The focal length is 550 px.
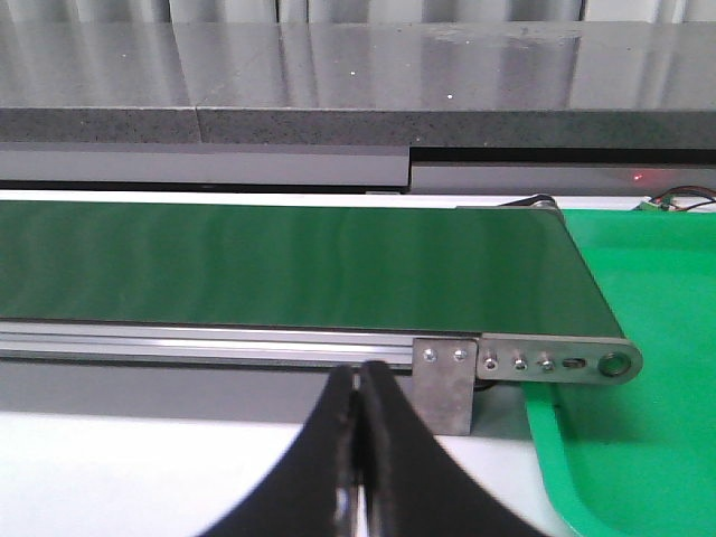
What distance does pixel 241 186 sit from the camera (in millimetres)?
623

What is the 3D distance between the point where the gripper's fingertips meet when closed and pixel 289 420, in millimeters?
229

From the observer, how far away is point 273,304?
1.039 ft

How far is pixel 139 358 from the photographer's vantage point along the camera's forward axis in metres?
0.323

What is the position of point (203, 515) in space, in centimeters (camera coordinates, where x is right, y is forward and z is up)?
(-8.0, 27.8, -13.0)

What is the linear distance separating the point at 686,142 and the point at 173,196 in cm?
53.5

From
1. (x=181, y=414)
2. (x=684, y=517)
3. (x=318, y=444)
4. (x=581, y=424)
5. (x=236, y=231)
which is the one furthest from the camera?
(x=236, y=231)

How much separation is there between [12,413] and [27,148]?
1.274 feet

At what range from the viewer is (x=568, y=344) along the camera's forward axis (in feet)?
0.911

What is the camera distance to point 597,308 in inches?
11.93

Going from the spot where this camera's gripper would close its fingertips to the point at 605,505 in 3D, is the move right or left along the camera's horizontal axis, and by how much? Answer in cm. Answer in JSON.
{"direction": "right", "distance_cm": 11.9}

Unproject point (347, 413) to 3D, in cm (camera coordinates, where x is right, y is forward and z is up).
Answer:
(-0.3, 9.1, -2.6)

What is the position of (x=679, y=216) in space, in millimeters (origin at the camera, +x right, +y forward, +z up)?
(270, 470, 34)

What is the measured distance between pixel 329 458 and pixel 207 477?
250 millimetres

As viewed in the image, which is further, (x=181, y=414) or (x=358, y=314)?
(x=181, y=414)

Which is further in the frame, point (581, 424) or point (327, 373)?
point (327, 373)

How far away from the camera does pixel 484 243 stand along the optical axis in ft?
1.211

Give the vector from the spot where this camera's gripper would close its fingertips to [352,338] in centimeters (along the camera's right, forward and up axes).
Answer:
(-0.6, 17.8, -1.2)

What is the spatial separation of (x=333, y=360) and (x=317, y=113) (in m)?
0.330

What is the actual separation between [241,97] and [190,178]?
0.352 feet

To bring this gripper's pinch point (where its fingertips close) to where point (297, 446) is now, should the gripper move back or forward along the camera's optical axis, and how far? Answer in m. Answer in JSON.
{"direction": "back", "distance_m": 0.035}

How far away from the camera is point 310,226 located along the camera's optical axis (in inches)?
15.63

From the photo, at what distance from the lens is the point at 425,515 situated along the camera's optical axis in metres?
0.064

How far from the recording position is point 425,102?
0.576m

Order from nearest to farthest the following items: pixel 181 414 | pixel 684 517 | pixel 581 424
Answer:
pixel 684 517 → pixel 581 424 → pixel 181 414

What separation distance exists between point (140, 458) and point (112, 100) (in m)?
0.434
